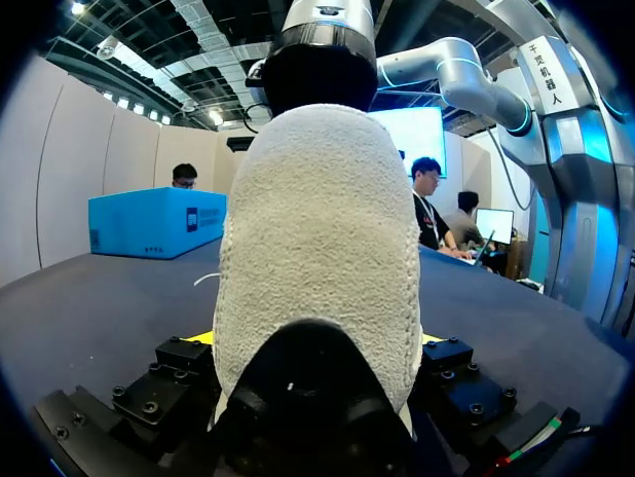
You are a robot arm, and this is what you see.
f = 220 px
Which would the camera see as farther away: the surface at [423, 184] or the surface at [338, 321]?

The surface at [423, 184].

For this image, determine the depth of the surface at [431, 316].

0.6 feet.

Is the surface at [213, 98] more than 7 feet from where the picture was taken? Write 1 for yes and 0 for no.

1

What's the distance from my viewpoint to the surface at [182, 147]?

6.8 feet.

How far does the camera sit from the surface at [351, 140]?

0.2 feet.

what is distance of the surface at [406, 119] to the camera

5.3 feet.

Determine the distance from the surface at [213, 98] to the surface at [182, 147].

11.4 feet.

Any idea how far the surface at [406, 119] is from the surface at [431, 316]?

6.4 feet.

